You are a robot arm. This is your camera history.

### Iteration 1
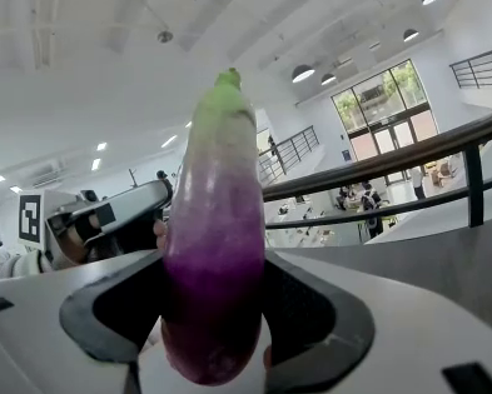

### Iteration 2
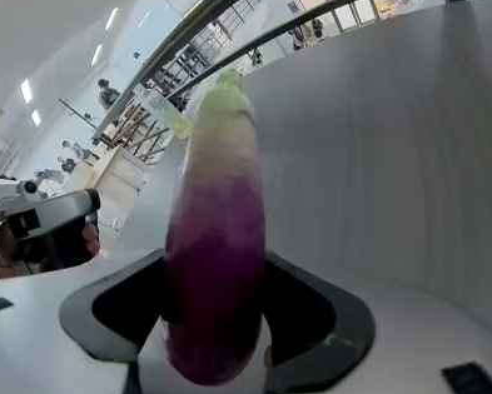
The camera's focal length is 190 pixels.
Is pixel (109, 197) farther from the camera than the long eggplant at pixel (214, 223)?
yes
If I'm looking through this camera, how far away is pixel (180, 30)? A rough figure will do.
~0.5 meters
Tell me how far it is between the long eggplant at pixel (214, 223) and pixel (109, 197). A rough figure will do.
~2.0 meters
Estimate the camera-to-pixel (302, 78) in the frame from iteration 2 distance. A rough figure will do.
~0.3 meters
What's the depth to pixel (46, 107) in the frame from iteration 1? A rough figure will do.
~1.3 meters
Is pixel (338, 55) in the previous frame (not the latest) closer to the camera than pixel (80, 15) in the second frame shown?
no
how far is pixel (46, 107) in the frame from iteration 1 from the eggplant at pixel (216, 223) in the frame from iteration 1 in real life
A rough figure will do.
~2.9 meters
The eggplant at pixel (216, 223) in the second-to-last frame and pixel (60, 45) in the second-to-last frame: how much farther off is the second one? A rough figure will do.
~1.1 meters
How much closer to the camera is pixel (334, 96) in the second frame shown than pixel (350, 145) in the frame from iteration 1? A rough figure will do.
6.3 meters
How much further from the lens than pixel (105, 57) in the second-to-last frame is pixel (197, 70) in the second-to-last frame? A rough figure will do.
~1.4 meters
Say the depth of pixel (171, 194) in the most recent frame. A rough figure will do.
~0.4 meters
